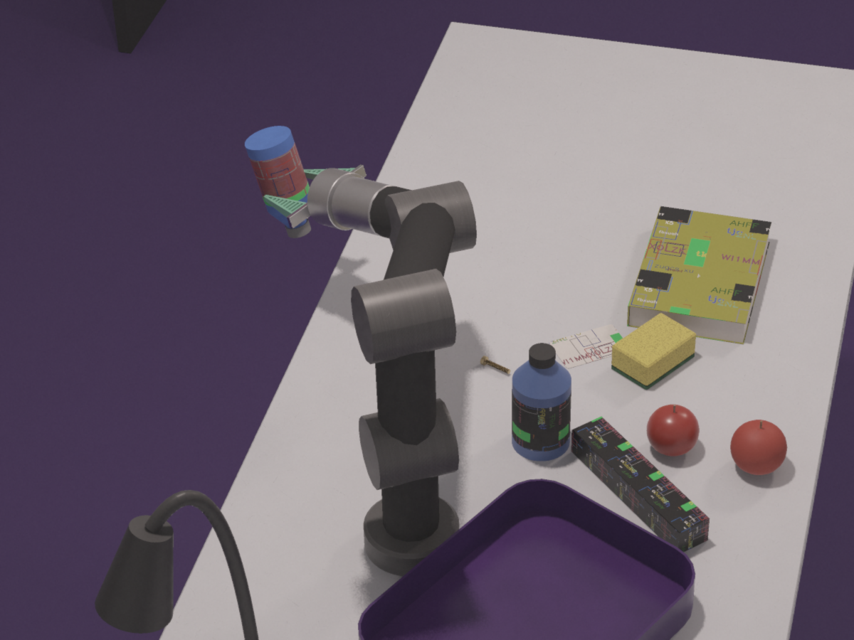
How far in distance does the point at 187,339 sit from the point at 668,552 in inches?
77.83

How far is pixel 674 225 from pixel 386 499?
2.138 ft

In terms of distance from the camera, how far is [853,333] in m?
4.127

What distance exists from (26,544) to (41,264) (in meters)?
0.785

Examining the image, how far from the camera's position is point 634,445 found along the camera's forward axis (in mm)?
2508

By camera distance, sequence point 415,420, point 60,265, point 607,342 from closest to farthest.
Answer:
point 415,420
point 607,342
point 60,265

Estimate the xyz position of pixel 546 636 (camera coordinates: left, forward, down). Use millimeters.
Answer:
(-124, 2281, 329)

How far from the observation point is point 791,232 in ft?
9.229

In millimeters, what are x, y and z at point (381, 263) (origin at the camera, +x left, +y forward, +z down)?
(57, 2780, -72)

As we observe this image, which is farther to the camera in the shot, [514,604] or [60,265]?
[60,265]

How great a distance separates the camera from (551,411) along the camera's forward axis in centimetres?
244.4

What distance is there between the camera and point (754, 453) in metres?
2.429

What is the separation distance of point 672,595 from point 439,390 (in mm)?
419

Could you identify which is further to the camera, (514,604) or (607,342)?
(607,342)

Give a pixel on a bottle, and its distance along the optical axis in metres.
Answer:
(279,171), 2.653 metres

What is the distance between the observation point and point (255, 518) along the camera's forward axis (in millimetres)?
2428

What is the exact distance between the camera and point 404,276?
218.5 cm

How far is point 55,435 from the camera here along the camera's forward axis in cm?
395.3

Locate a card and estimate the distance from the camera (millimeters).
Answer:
[586,345], 2645 millimeters
